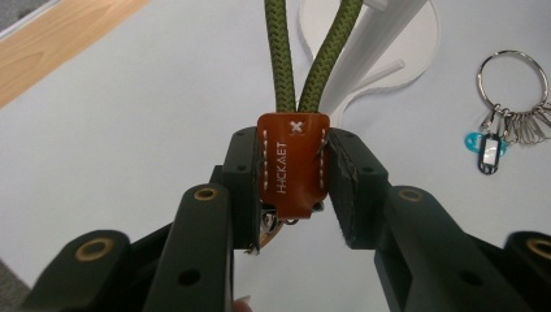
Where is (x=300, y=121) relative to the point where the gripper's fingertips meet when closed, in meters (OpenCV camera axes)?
(0.004, -0.008, -0.006)

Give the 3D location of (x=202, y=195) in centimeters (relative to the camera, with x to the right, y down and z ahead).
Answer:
(-2.0, 1.1, 7.8)

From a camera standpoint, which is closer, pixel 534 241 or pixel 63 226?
pixel 534 241

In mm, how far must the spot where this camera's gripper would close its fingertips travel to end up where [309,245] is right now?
202

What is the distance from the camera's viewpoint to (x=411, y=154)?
0.312m

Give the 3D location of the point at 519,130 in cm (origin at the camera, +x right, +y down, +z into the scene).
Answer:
(28.5, -3.0, 32.8)

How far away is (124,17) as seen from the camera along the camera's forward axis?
0.307 metres

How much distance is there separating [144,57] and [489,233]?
419 mm

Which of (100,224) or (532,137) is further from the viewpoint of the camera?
(532,137)

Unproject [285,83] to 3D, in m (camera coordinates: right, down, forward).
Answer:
(0.004, -0.027, 0.106)

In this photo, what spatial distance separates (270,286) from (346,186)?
0.724ft

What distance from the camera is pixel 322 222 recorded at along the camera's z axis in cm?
28.9

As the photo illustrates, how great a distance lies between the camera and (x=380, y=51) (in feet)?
0.504

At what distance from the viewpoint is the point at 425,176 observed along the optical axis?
309 mm

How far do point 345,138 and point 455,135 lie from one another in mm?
285

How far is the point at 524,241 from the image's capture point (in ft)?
0.209

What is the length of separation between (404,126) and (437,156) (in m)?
0.049

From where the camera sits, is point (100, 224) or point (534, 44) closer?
point (100, 224)

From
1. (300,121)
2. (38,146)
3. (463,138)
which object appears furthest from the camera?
(463,138)

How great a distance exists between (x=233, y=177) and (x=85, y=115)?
27.8cm

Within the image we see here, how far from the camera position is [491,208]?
310 millimetres

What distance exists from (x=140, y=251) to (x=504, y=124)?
15.77 inches

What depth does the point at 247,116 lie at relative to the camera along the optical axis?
301mm

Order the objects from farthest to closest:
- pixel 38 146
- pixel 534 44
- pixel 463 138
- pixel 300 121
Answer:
pixel 534 44 → pixel 463 138 → pixel 38 146 → pixel 300 121

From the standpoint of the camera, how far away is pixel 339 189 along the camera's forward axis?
0.094 meters

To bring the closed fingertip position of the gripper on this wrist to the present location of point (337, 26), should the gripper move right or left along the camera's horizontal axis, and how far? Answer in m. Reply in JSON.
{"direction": "right", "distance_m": 0.018}

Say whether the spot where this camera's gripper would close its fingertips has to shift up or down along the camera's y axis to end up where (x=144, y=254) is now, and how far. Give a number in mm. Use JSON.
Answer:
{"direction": "down", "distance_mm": 29}
